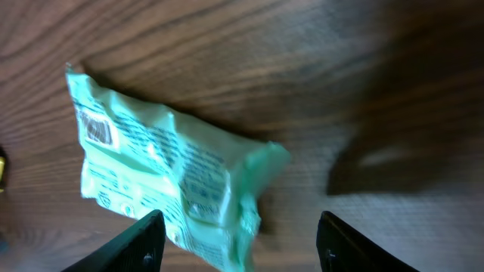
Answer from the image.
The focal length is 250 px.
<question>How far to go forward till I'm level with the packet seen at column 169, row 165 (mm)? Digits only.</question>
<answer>12</answer>
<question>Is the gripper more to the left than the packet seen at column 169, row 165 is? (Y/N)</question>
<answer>N</answer>
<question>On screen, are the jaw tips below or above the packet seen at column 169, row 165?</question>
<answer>below</answer>
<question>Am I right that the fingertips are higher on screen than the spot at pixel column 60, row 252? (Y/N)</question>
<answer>Y</answer>
